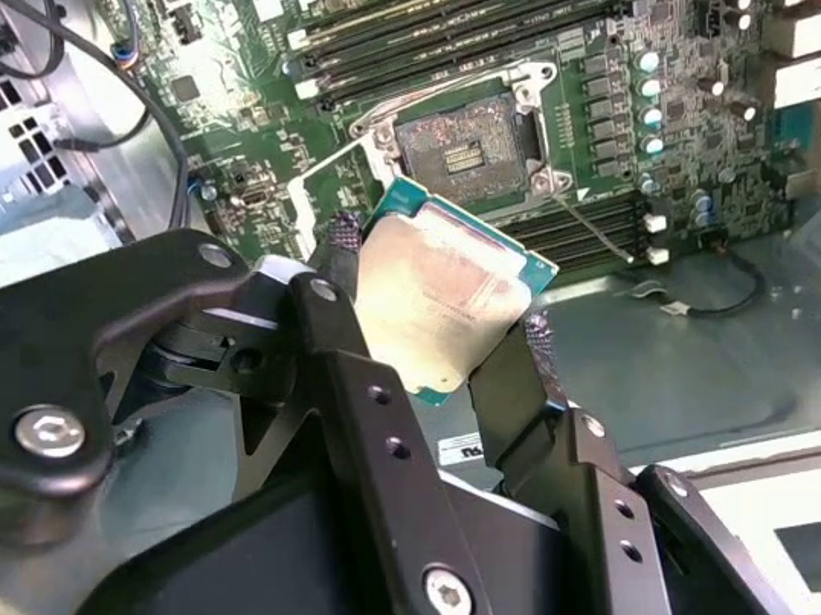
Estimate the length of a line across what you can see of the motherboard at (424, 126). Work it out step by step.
Real size ~ 30.7 cm
Edges: (179, 126), (811, 126)
Size in the image = 811 - 179 = 632 px
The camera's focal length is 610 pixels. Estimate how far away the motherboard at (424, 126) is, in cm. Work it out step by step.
Distance from the camera = focal length * real size / size in the image = 610 * 30.7 / 632 = 29.6 cm
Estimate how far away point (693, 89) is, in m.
0.287
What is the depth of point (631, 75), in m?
0.283
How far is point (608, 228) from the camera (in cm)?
32.7
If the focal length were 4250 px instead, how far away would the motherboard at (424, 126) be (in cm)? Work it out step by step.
Distance from the camera = focal length * real size / size in the image = 4250 * 30.7 / 632 = 206.4 cm
